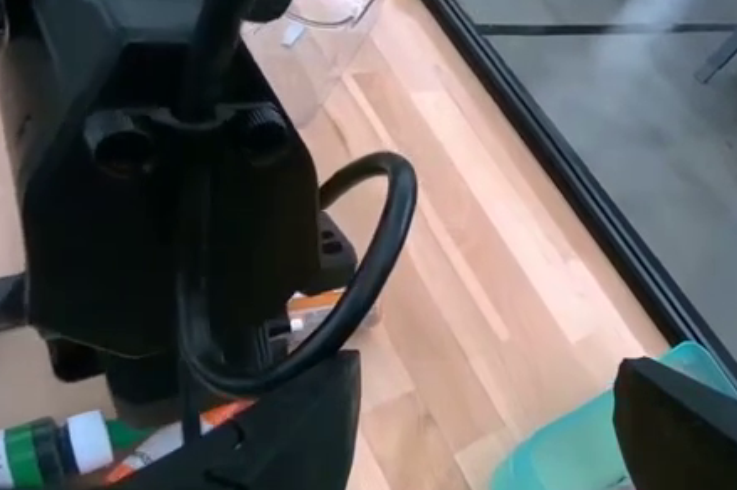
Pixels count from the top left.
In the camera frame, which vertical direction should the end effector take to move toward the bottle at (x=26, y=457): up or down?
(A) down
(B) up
A
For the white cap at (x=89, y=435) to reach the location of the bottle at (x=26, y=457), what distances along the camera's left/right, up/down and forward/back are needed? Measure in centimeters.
left 1.9 cm, down 0.6 cm and back 1.4 cm
